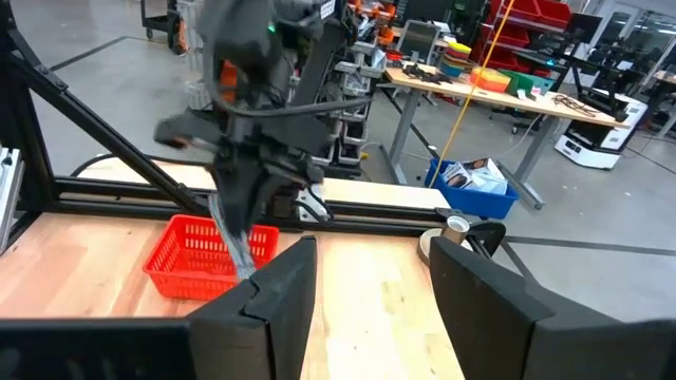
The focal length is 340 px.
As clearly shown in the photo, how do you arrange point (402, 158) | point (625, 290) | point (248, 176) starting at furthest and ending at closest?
point (402, 158)
point (625, 290)
point (248, 176)

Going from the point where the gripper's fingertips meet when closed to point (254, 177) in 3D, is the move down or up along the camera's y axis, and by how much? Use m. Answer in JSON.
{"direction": "up", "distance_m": 0.032}

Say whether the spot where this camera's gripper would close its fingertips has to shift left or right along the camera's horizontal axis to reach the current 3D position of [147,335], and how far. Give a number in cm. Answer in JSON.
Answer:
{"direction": "left", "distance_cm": 3.0}

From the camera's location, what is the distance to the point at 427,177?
2.642 meters

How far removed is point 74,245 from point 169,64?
3.933m

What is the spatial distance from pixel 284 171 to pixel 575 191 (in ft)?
11.695

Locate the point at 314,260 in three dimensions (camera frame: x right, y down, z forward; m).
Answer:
(-0.007, 0.019, 0.093)

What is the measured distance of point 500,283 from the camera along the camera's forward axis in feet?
0.234

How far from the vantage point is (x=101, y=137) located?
0.459 metres

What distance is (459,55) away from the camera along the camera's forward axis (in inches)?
93.00

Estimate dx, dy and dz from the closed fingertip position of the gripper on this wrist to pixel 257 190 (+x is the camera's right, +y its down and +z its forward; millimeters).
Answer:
(-94, -19, 233)

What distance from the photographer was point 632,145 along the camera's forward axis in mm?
4651

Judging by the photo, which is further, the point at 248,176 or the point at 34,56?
the point at 34,56

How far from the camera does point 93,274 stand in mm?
438

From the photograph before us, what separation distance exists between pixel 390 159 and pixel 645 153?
4055 mm

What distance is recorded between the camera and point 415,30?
166.07 inches

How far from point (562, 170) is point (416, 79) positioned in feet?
7.637

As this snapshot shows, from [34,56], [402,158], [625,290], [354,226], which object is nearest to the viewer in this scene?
[34,56]

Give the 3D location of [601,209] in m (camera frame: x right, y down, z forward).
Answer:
(2.269, 0.156, 2.922)

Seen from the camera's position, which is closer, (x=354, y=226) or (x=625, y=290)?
(x=354, y=226)

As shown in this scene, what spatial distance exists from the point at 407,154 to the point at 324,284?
106.02 inches

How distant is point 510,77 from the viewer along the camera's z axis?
240.7cm

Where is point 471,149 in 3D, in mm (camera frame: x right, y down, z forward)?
(1315, -421, 3392)

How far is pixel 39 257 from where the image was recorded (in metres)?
0.444

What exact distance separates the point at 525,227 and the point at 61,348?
278.5cm

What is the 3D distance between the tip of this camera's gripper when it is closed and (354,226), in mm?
508

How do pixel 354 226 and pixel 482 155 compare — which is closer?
pixel 354 226
